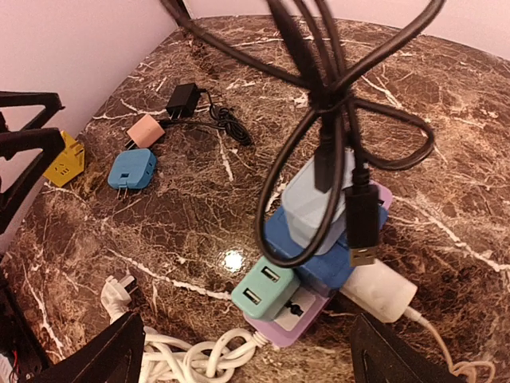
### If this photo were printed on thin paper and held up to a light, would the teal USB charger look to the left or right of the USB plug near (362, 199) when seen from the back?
right

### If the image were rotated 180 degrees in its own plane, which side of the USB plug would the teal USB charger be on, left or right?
right

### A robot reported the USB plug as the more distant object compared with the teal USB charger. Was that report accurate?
no

